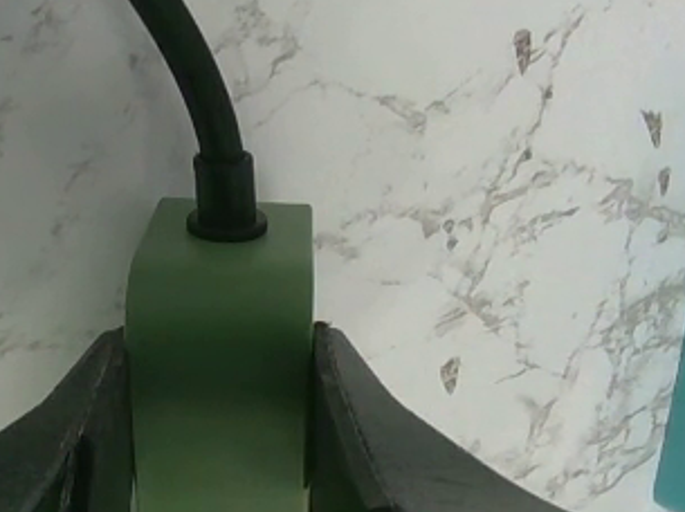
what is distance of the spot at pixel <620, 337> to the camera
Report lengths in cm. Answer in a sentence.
Measured from the camera, the spot at pixel <620, 337> is 28.5 centimeters away.
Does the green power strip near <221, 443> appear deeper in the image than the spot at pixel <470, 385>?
Nope.
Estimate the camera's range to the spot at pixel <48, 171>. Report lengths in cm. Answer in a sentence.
Seen from the camera, the spot at pixel <48, 171> lies at a depth of 15.2 centimeters.
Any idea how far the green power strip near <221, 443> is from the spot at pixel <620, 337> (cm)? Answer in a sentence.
The green power strip near <221, 443> and the spot at pixel <620, 337> sit about 18.0 centimeters from each other.
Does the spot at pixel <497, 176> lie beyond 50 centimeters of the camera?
Nope.
